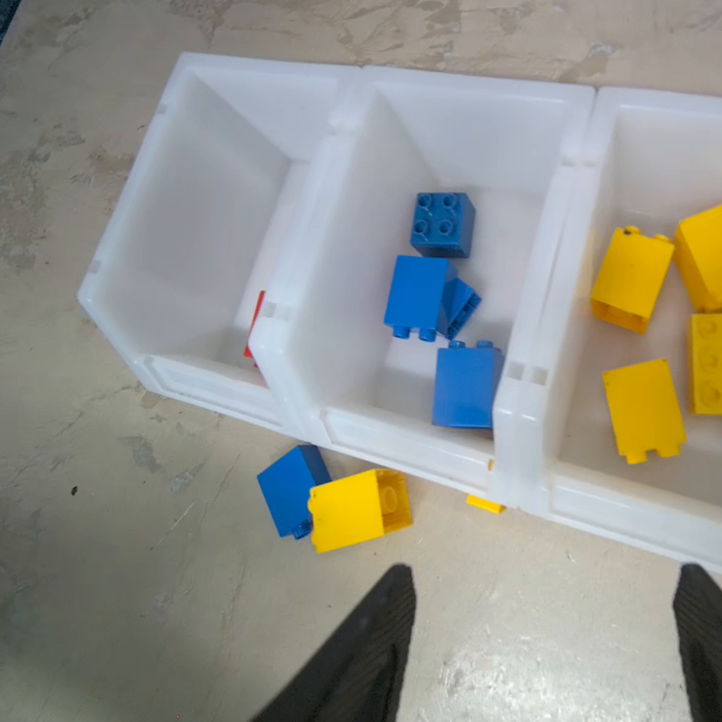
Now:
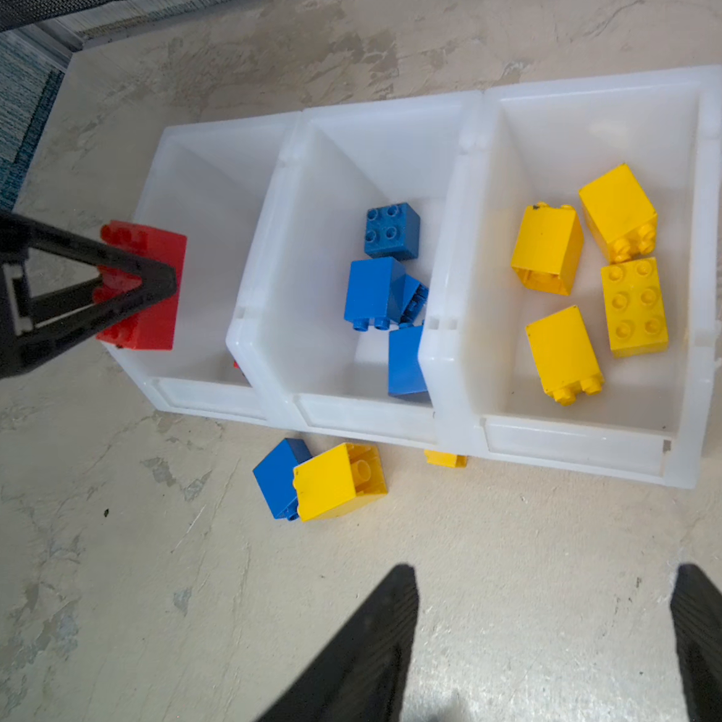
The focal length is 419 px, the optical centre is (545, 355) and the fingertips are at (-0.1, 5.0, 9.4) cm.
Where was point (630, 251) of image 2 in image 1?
out of view
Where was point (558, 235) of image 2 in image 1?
[651, 272]
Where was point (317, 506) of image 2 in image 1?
[337, 538]
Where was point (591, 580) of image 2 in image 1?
[639, 659]
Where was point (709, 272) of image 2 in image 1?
out of view
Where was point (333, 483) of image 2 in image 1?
[359, 517]
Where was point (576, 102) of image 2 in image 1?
[711, 126]
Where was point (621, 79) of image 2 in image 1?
out of view
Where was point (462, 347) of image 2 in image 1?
[547, 405]
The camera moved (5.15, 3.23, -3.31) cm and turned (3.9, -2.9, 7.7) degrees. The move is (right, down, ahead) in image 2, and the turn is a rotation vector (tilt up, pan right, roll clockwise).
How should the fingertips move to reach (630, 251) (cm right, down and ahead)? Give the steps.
Match in image 1: out of view, so can't triangulate
Depth ≈ 25.0 cm
Right of the camera ≈ 5.1 cm
Down from the camera ≈ -5.9 cm
From the fingertips = (right, down, depth) - fingertips = (5.1, -5.9, 25.0) - (-0.1, 5.0, 9.4) = (5.2, -10.9, 15.6) cm
Between the fingers? no
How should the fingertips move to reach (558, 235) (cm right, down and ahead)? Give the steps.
Match in image 1: (651, 272)
Lens distortion: small
Without the rotation = (651, 272) rotated by (-3.9, 2.9, -7.7) degrees = (662, 285)
Disparity in x = 662 - 558 = 104 px
Pixels from centre = 662 - 545 = 117 px
Depth = (focal length × move right - pixels from centre × move ahead) / disparity = (419 × 5.15 - 117 × (-3.31)) / 104 = (2157.85 - (-387.27)) / 104 = 2545.12 / 104 = 24.5 cm
Right of the camera ≈ 0.8 cm
Down from the camera ≈ -6.6 cm
From the fingertips = (right, down, depth) - fingertips = (0.8, -6.6, 24.5) - (-0.1, 5.0, 9.4) = (0.9, -11.6, 15.1) cm
Between the fingers? no
